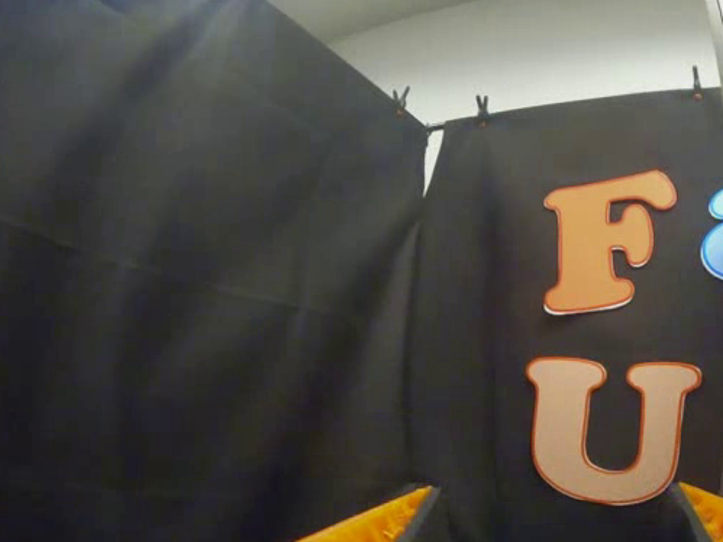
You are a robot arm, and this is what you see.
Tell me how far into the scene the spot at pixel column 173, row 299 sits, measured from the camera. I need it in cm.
59.0cm
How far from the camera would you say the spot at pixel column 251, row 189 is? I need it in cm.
70.3cm
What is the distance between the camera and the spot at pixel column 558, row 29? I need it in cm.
140.2cm
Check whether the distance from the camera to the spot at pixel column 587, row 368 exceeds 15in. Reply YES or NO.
YES
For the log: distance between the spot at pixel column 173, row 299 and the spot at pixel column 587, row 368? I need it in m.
0.662m
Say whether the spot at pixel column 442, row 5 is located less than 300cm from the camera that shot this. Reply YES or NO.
YES
